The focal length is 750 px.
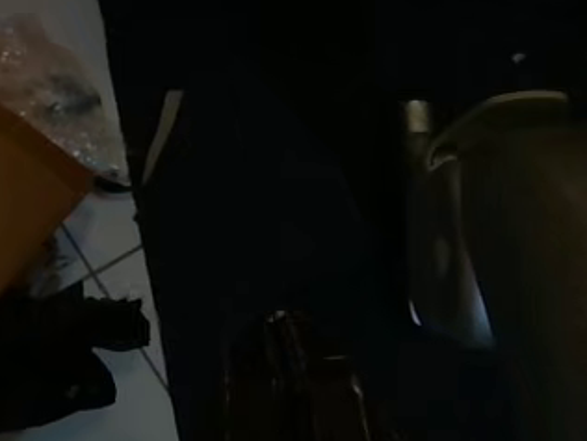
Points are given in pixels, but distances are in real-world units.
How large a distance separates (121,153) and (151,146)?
2.11 inches

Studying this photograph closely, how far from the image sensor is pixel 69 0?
619 millimetres

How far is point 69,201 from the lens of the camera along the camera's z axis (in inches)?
21.11

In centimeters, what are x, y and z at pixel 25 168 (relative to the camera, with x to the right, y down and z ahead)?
(-19.5, -3.8, 52.8)

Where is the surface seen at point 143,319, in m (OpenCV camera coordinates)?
(-0.115, 0.075, 0.560)

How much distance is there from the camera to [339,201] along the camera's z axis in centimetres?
64.9

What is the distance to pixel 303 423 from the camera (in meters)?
0.076

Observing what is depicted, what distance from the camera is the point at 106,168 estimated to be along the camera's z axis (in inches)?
24.74

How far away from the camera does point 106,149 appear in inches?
24.64

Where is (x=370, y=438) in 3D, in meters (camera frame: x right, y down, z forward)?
(0.008, 0.022, 0.076)

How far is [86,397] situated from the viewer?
1.469ft

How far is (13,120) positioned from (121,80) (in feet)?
0.305

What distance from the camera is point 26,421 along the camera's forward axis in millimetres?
409

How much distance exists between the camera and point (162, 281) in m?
0.651
